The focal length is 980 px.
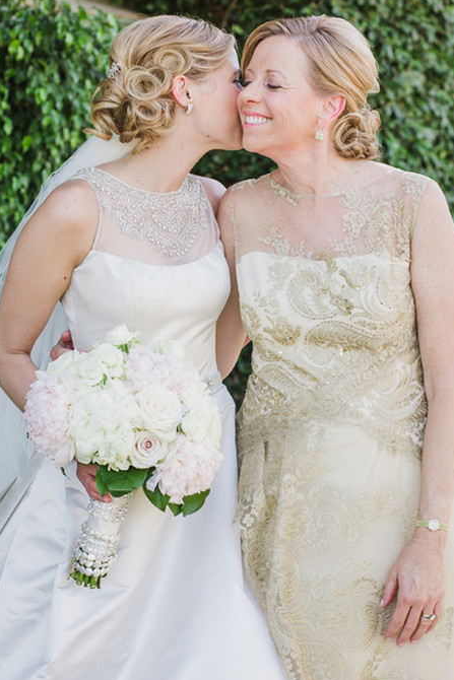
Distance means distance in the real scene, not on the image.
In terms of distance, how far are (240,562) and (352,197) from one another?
957 mm

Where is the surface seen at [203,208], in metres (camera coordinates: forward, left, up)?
(2.78, 0.07, 0.37)

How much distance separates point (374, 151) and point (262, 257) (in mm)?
423

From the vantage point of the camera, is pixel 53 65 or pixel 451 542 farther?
pixel 53 65

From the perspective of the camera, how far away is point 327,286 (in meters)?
2.42

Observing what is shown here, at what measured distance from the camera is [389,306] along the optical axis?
236 cm

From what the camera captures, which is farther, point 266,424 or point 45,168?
point 45,168

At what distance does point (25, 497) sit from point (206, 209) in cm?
94

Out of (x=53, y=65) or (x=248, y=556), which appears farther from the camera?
(x=53, y=65)

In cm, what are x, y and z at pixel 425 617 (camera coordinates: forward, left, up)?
(230, -47, -66)

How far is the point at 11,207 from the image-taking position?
4.66 metres

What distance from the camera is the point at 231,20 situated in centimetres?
702

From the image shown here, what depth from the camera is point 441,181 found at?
7.59 meters

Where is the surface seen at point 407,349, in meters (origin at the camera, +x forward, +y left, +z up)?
(2.43, -0.45, -0.02)

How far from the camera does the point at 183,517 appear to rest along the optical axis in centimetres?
242

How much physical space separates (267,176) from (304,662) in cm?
127

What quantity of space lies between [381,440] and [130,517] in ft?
2.11

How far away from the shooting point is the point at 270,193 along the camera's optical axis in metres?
2.63

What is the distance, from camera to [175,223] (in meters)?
2.67

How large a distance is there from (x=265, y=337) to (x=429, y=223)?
0.50 metres

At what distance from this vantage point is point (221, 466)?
254 cm

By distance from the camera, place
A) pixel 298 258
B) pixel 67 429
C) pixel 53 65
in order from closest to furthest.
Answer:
pixel 67 429
pixel 298 258
pixel 53 65

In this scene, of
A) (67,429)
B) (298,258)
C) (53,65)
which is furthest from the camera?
(53,65)
